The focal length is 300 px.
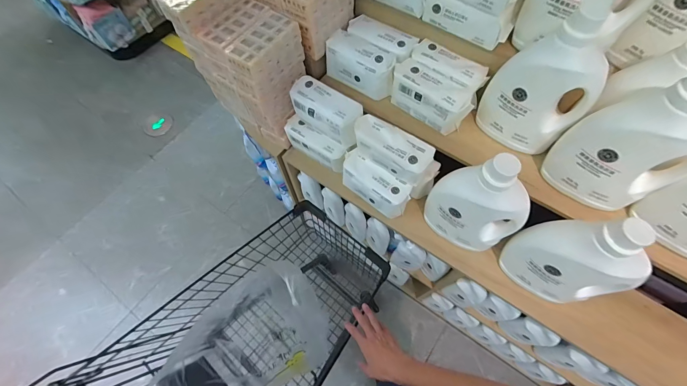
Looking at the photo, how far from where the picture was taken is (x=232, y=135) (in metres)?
1.78

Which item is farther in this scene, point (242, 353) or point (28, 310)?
point (28, 310)

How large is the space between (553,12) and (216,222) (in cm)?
155.7

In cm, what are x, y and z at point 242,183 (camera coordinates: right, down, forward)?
(-54.1, -5.3, 163.0)

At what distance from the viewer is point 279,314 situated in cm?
98.1

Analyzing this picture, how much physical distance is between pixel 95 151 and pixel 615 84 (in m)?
2.39

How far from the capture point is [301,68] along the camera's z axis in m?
0.81

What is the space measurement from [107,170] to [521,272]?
208.6 cm

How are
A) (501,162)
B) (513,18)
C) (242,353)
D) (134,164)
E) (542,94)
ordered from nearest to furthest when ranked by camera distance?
(501,162), (542,94), (513,18), (242,353), (134,164)

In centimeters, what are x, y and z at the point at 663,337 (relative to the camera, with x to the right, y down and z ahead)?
(73.4, 33.2, 69.5)

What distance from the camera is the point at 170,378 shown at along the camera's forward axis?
69.4cm

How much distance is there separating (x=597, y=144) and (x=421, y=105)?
35.9cm

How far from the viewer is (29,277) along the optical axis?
57.28 inches

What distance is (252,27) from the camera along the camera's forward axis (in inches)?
28.11

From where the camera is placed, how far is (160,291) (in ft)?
4.75

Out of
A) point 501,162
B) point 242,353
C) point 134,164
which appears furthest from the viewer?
point 134,164

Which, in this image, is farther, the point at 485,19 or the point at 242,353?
the point at 242,353

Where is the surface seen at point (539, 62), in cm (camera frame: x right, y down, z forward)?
(37.7, -25.0, 58.2)

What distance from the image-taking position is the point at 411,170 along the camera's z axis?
666 millimetres

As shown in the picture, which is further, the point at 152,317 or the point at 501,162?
the point at 152,317

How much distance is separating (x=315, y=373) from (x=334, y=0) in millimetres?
1042

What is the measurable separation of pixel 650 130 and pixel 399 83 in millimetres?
471

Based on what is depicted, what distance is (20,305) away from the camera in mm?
1393
